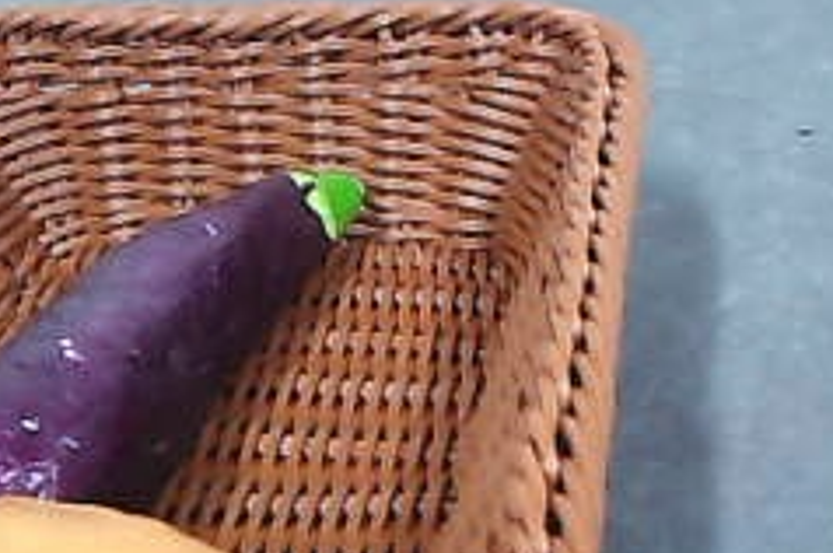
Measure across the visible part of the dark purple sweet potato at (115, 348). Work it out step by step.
Real size ≈ 3.9 cm
Opposite edges: (53, 303), (209, 416)
Size in pixels = √((209 − 53)² + (416 − 303)²) = 193 px
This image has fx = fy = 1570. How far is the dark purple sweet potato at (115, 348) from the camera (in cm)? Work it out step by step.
Distance from the camera = focal length × real size ÷ size in pixels = 1570 × 3.9 ÷ 193 = 31.7 cm
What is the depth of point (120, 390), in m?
0.293
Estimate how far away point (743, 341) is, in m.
0.386
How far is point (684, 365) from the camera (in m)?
0.379
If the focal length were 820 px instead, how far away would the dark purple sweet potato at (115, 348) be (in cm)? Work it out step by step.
Distance from the camera = focal length × real size ÷ size in pixels = 820 × 3.9 ÷ 193 = 16.6 cm
